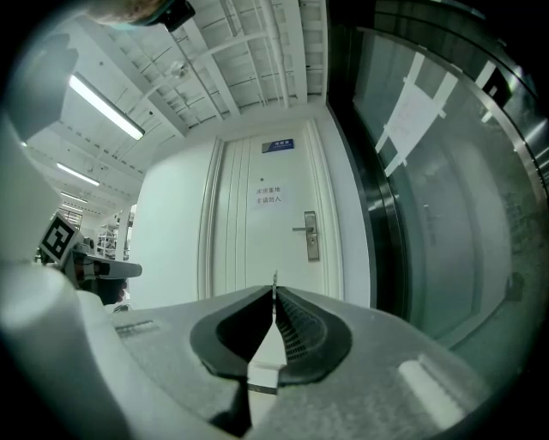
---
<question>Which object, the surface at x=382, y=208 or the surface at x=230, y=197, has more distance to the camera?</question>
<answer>The surface at x=230, y=197</answer>
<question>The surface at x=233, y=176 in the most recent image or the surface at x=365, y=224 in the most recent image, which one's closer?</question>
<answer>The surface at x=365, y=224 in the most recent image</answer>
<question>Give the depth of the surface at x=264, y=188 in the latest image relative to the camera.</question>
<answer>Approximately 1.005 meters</answer>
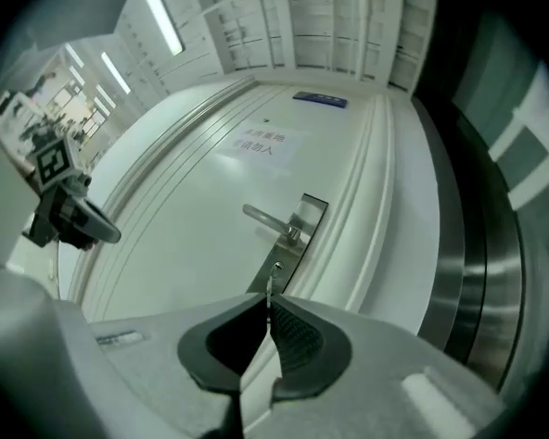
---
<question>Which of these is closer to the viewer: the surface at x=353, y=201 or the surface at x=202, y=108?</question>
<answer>The surface at x=353, y=201</answer>
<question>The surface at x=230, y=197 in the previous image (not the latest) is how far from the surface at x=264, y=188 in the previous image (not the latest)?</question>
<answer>Approximately 0.298 meters</answer>
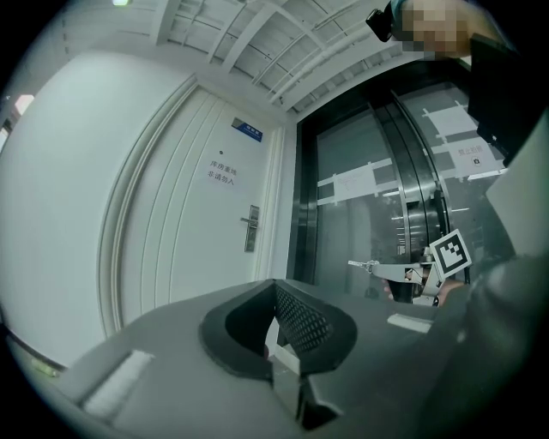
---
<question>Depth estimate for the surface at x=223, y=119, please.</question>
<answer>Approximately 0.850 meters</answer>
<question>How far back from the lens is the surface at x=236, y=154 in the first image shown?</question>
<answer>Approximately 1.170 meters</answer>
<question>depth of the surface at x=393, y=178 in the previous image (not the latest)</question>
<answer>Approximately 0.297 meters</answer>
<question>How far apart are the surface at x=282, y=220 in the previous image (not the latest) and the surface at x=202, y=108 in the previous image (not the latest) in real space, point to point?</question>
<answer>Approximately 0.888 meters</answer>
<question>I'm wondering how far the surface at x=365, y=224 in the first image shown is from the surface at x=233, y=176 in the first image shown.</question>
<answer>Approximately 1.103 meters</answer>
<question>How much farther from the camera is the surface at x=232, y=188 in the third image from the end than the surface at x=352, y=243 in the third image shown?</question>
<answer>0.254 meters</answer>
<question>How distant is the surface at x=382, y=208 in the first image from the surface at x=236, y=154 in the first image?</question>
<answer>Approximately 1.291 meters</answer>
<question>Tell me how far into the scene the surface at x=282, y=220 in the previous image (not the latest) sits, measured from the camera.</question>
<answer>Approximately 0.345 meters</answer>
